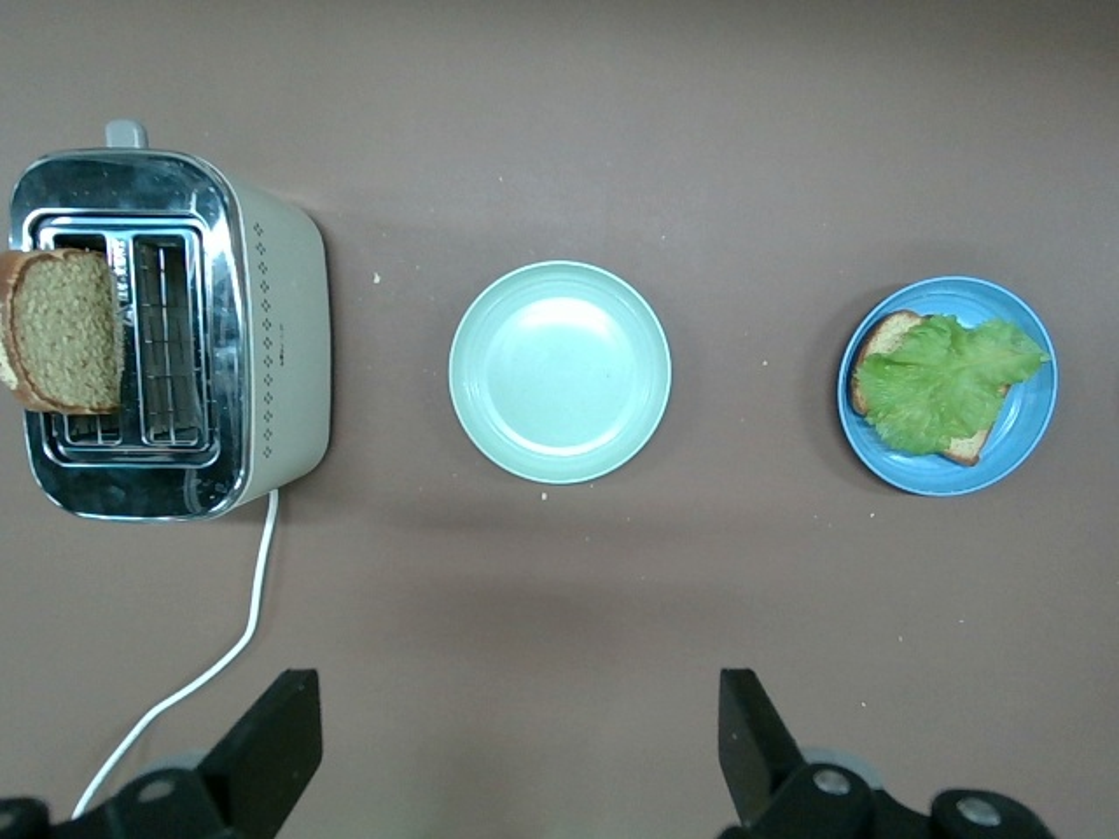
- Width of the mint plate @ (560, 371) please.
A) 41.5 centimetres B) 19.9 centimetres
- B
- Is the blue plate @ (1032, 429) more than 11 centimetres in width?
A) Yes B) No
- A
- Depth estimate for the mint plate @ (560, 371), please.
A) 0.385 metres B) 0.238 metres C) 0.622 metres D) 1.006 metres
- C
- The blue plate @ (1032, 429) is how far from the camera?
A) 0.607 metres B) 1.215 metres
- A
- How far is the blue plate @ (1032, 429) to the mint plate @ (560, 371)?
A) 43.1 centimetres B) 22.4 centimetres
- A
